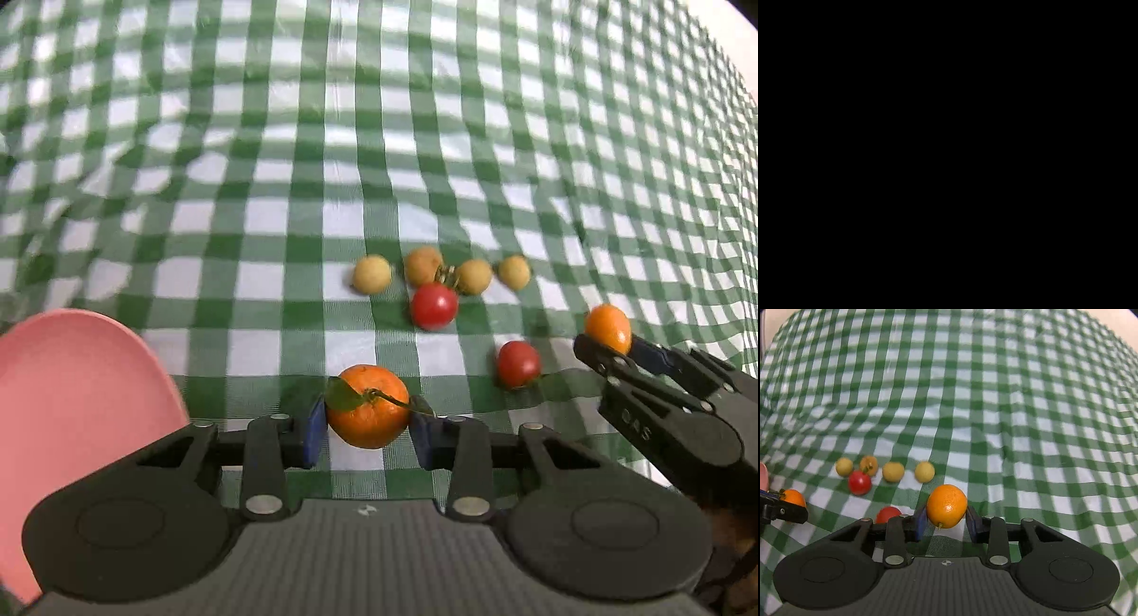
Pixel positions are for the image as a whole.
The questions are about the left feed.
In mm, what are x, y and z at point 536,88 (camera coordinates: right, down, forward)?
(213, -293, 346)

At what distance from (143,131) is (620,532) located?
43.0 cm

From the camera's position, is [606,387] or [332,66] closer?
[606,387]

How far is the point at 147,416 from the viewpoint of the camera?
0.17 metres

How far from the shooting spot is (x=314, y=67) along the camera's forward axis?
0.31m

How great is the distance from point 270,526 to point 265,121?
36.6 cm

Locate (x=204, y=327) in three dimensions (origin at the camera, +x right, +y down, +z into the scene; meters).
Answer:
(-0.108, 0.007, 0.212)

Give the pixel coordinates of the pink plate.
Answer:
[71,398]

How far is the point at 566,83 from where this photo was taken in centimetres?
34.6

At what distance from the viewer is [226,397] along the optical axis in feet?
0.63

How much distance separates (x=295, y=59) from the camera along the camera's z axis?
301mm

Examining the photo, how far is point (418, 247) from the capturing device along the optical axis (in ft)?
0.90

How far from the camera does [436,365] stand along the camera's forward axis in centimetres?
22.8

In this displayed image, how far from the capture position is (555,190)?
0.34m

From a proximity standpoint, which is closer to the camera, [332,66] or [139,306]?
[139,306]

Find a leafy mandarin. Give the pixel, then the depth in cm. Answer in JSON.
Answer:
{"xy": [368, 405], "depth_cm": 12.8}

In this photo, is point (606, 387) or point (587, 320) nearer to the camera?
point (606, 387)

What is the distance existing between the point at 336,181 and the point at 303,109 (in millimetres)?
114

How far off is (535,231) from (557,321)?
4.02 inches
